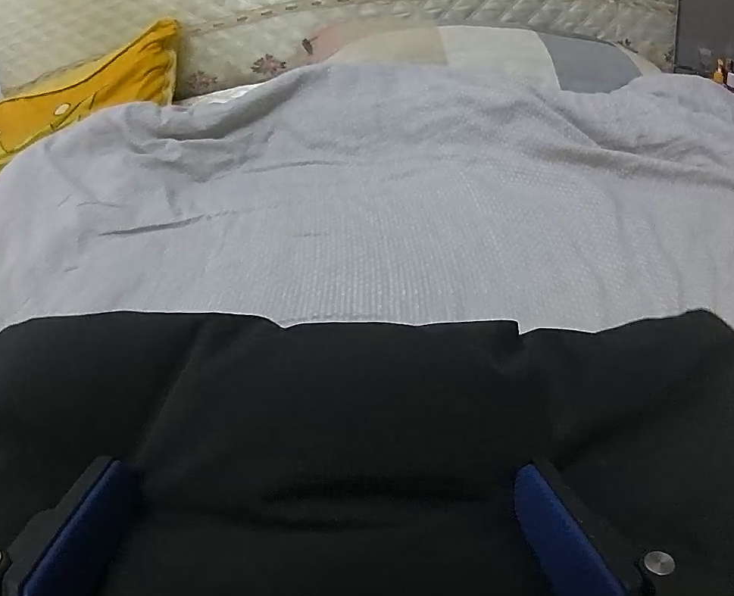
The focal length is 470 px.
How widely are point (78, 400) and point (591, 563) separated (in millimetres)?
141

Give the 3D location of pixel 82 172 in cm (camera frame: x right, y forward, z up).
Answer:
(-34.5, 48.2, 16.3)

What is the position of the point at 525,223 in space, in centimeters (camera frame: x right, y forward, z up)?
(13.6, 37.8, 6.4)

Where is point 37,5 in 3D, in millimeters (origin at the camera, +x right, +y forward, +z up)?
(-762, 744, 737)

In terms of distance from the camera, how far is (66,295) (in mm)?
365

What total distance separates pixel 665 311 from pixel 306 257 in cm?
28.5

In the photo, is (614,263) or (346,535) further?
(614,263)

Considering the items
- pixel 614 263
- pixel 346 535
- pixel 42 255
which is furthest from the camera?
pixel 42 255

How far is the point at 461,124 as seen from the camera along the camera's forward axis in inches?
18.99

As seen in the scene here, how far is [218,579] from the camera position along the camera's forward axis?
0.087m

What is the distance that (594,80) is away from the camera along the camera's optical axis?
1.883 ft

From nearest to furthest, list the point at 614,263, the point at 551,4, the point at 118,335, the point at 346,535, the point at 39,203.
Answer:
the point at 346,535, the point at 118,335, the point at 614,263, the point at 39,203, the point at 551,4

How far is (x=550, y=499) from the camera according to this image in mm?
92

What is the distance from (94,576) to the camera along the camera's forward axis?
0.076 metres

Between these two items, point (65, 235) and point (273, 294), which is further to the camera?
point (65, 235)

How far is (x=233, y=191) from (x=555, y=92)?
1.292ft

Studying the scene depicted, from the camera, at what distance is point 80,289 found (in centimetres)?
36.9

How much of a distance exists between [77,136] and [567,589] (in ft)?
2.181

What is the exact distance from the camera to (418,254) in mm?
367

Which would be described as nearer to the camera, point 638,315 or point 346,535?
point 346,535

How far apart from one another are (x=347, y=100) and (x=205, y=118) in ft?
0.562

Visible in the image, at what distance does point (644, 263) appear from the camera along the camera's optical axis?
1.079ft

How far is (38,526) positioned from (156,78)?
0.922m
